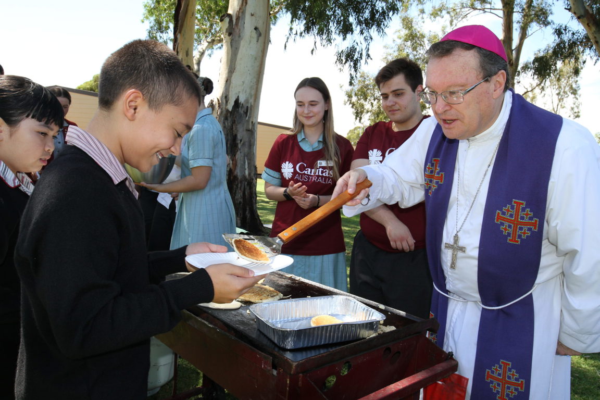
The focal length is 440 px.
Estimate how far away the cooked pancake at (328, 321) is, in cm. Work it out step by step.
Edge pixels: (310, 324), (342, 320)
True span ≈ 13.4 cm
Span in the image = √((342 - 310)² + (324 - 320)²) = 32 px
Distance from the camera = focal length · true span / span in the image = 440 · 13.4 / 32 = 184.2 cm
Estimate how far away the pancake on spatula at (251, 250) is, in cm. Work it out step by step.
Edge pixels: (232, 240), (269, 261)
True span ≈ 19.8 cm
Span in the image = √((269 - 232)² + (261 - 240)²) = 43 px
Distance from the camera = focal length · true span / span in the image = 440 · 19.8 / 43 = 202.6 cm
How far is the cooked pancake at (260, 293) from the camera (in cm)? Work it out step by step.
Edge pixels: (237, 299), (282, 294)
True span ≈ 22.6 cm
Span in the image = √((282 - 237)² + (299 - 294)²) = 45 px
Distance from the camera = focal length · true span / span in the image = 440 · 22.6 / 45 = 221.0 cm
